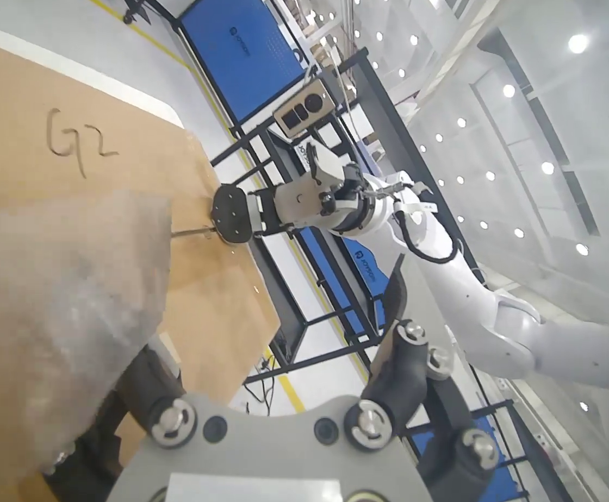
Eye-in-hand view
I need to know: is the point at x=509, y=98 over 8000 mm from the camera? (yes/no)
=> No
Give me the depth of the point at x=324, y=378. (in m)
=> Approximately 2.210 m
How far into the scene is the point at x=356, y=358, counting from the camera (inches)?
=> Approximately 123.1 in
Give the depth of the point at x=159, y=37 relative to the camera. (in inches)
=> Approximately 89.8 in
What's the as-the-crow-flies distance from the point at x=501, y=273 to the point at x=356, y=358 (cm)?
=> Approximately 391.0 cm
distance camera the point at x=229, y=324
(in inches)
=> Approximately 7.6 in
